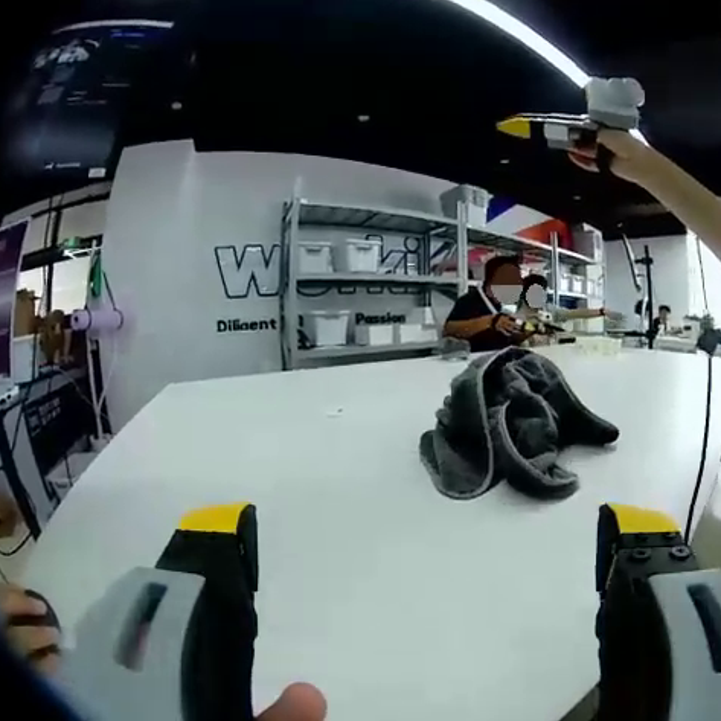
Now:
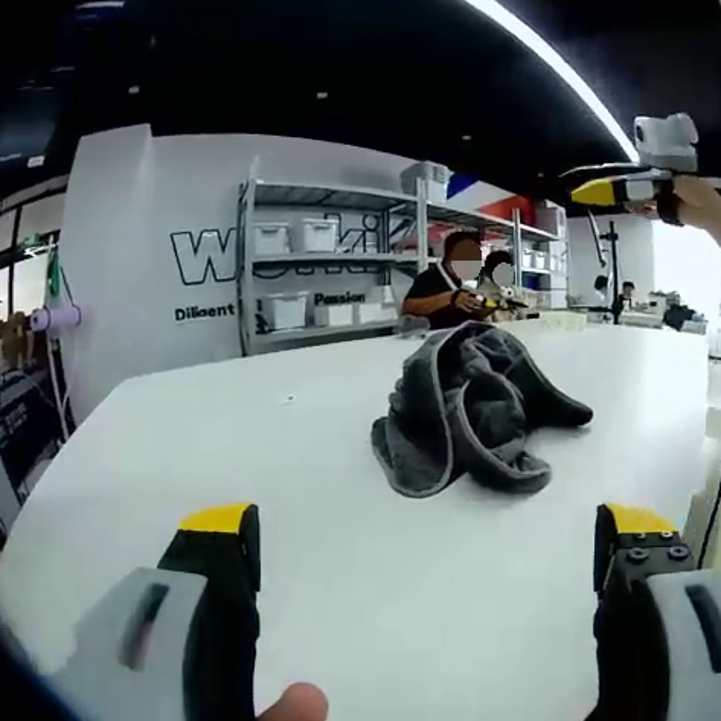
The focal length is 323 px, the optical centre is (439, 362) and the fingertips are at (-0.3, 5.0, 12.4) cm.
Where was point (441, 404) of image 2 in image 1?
[484, 420]
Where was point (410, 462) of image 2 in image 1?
[455, 469]
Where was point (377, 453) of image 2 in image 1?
[424, 461]
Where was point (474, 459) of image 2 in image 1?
[512, 467]
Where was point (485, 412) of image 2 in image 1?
[523, 427]
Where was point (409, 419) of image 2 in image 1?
[455, 432]
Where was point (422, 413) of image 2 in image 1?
[468, 428]
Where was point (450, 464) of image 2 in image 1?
[490, 472]
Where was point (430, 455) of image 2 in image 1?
[473, 463]
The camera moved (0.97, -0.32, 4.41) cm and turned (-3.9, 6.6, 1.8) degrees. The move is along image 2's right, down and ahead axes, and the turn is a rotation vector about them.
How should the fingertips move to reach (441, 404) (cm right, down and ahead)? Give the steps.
Match in image 1: (484, 420)
Lens distortion: small
Without the rotation = (484, 420) rotated by (3.9, -6.6, -1.8) degrees = (448, 396)
Disparity in y = 396 - 404 = -8 px, too small to triangulate
Estimated depth ≈ 33.4 cm
Right of the camera = (x - centre x) · depth / focal length = (441 - 439) · 33.4 / 323 = 0.2 cm
Down from the camera = (y - centre y) · depth / focal length = (404 - 362) · 33.4 / 323 = 4.3 cm
Offset = (right, down, depth) - fingertips = (0.2, 4.3, 33.4) - (-0.3, 5.0, 12.4) = (0.5, -0.7, 21.0) cm
Between the fingers? no
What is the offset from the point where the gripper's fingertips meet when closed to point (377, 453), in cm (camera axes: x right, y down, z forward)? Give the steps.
Match in image 1: (424, 461)
Lens distortion: too large to triangulate
Estimated depth ≈ 35.8 cm
Right of the camera ≈ -7.2 cm
Down from the camera ≈ 10.6 cm
Offset = (right, down, depth) - fingertips = (-7.2, 10.6, 35.8) - (-0.3, 5.0, 12.4) = (-6.9, 5.6, 23.4) cm
Between the fingers? no
